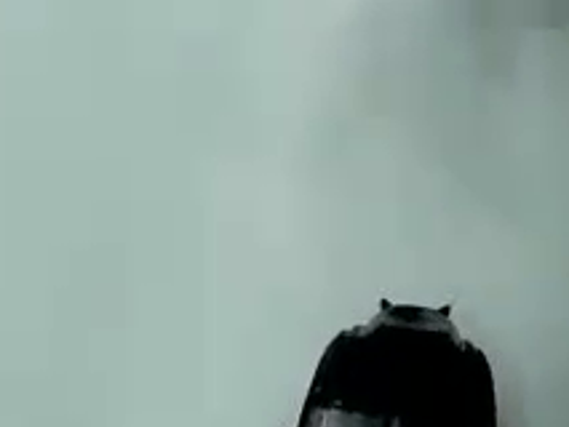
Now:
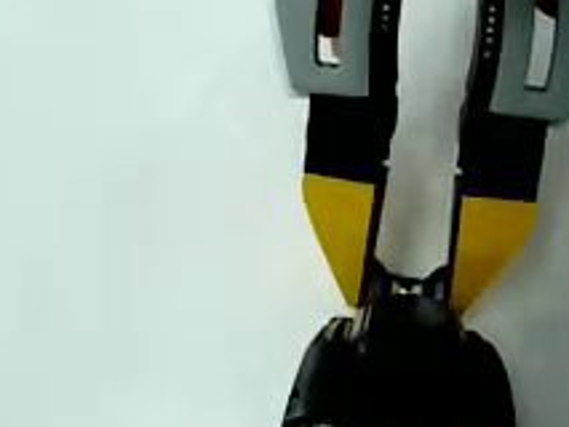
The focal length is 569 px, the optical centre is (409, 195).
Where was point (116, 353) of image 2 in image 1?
[145, 365]
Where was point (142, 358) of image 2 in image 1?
[169, 370]
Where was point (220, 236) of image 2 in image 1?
[244, 263]
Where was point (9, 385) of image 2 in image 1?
[43, 390]
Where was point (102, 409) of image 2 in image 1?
[130, 415]
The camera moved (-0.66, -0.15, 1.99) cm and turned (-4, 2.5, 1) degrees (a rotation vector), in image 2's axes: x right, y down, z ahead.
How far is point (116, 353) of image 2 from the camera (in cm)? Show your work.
Match in image 1: (145, 365)
Lens distortion: too large to triangulate
Depth by eye ≈ 17.2 cm
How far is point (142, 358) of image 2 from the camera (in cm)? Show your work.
Match in image 1: (169, 370)
Lens distortion: too large to triangulate
Depth by eye ≈ 17.2 cm
